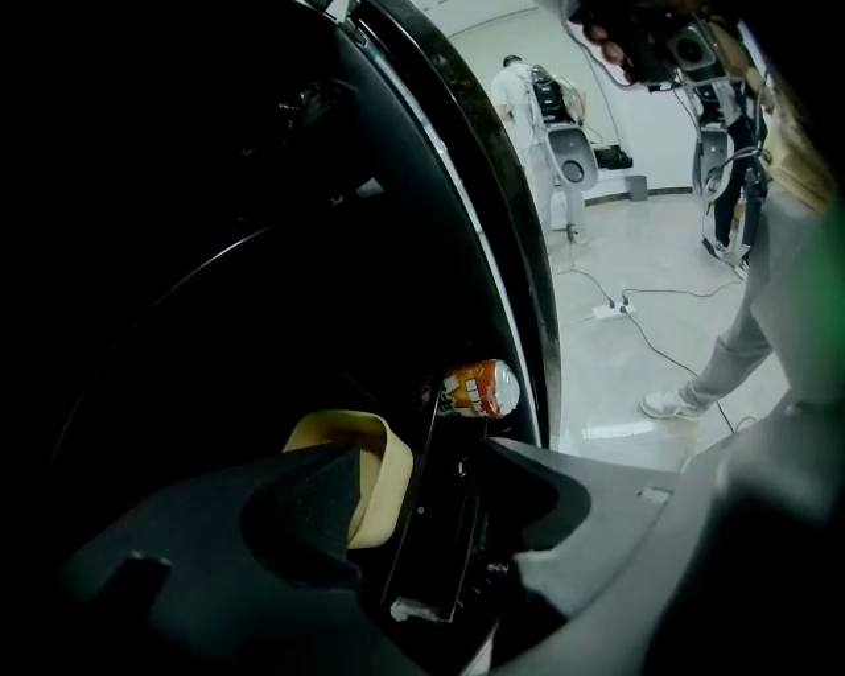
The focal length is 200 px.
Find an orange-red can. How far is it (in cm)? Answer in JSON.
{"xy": [478, 387], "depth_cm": 19.2}
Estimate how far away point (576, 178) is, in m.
1.175
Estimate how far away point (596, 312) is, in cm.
90.2
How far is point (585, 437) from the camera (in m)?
0.563
